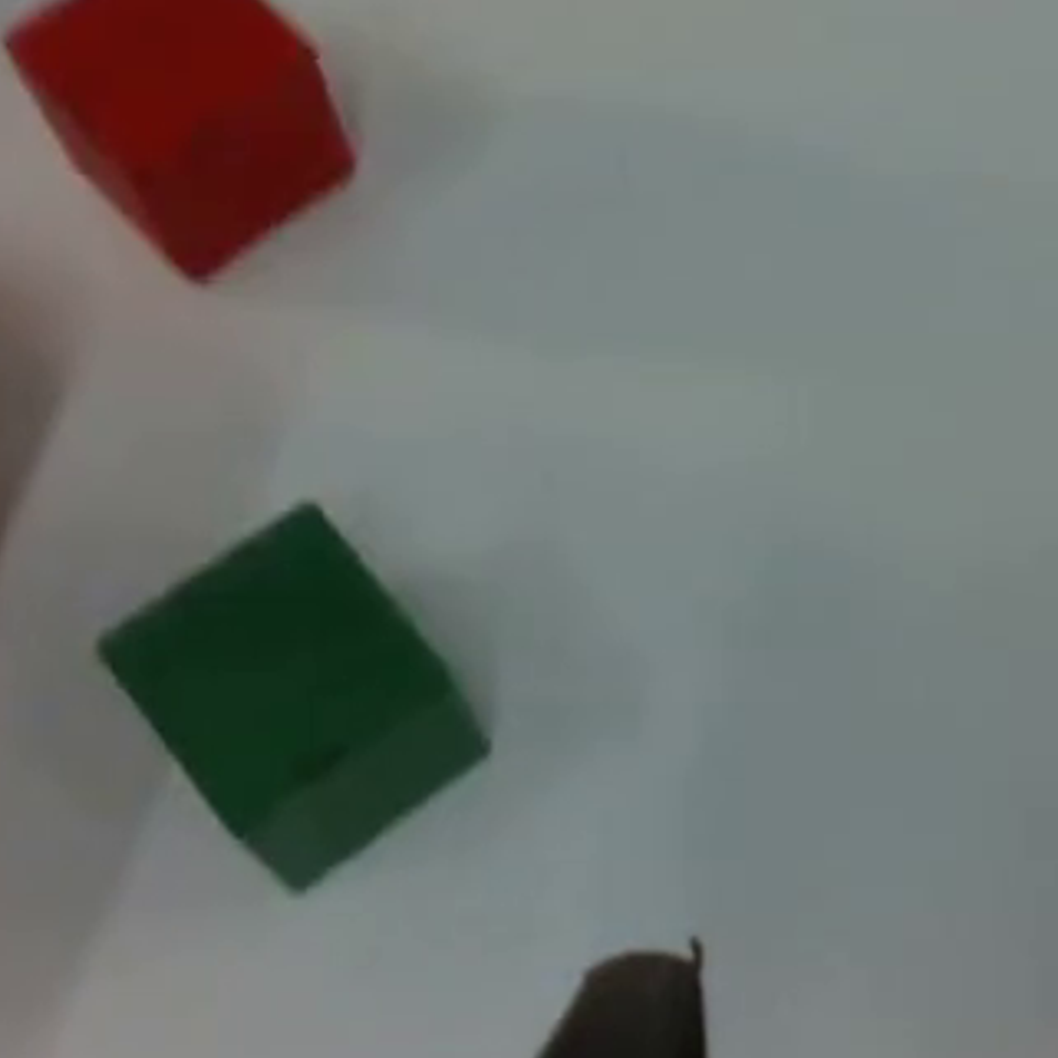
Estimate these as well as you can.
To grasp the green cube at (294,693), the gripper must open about 4.8 cm.
